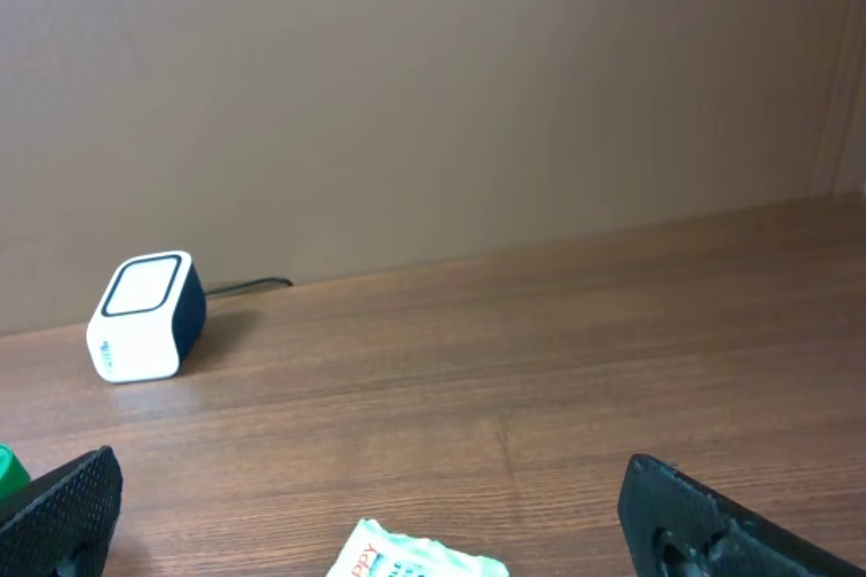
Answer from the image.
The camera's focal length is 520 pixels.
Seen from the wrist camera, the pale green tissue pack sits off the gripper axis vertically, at 154 mm down.
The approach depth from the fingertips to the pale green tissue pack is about 105 mm.
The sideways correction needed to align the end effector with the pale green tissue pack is 4 mm right.
